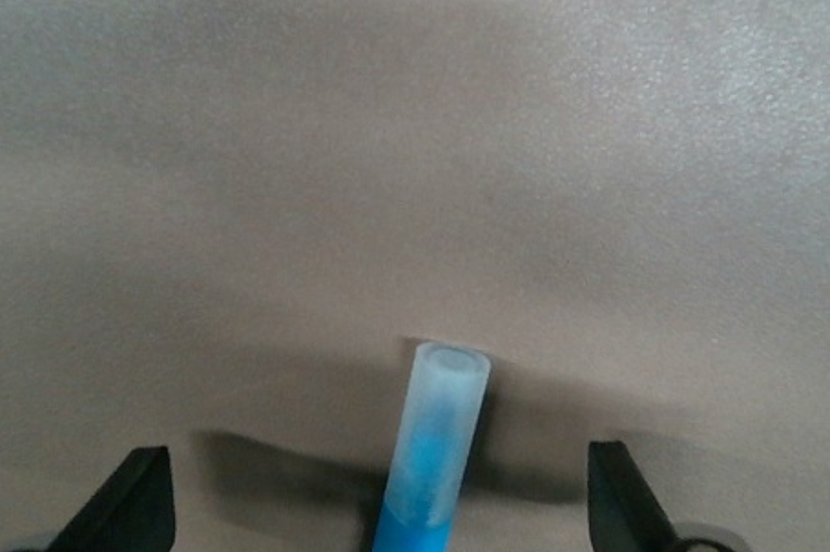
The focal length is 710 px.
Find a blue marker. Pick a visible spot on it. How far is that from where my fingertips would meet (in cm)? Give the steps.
Where the fingertips would meet: at (381, 456), depth ≈ 16.4 cm
Blue marker: at (449, 378), depth ≈ 14.3 cm
Ahead = object depth - fingertip depth = 14.3 - 16.4 = -2.1 cm
Right of the fingertips ≈ 1.5 cm
Down from the fingertips ≈ -2.4 cm
Straight-line distance = √(ahead² + right² + down²) = √((-2.1)² + 1.5² + (-2.4)²) = 3.5 cm
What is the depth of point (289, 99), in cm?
13.9
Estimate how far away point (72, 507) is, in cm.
15.9
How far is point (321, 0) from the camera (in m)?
0.135
